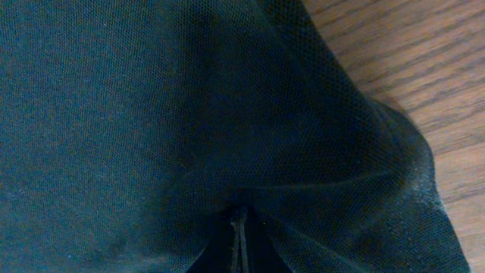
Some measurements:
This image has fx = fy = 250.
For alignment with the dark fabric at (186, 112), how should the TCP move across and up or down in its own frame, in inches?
left: 0.8 in and up: 1.6 in
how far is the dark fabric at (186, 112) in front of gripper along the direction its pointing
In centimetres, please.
approx. 1.3 cm
